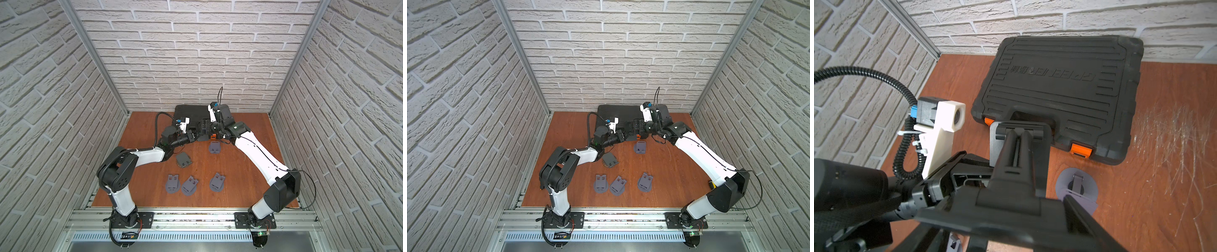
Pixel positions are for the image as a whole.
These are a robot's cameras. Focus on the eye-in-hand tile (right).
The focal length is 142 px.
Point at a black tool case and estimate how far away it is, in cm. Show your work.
Position in the image: (1065, 87)
Edges: (992, 61), (1136, 105)
Span in pixels = sqrt((1136 - 992)^2 + (105 - 61)^2) = 151 px
True span: about 35.7 cm
Depth = focal length * true span / span in pixels = 142 * 35.7 / 151 = 33.6 cm
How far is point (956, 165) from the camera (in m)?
0.18
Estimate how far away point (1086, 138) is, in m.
0.28
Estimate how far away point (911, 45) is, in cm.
62.6
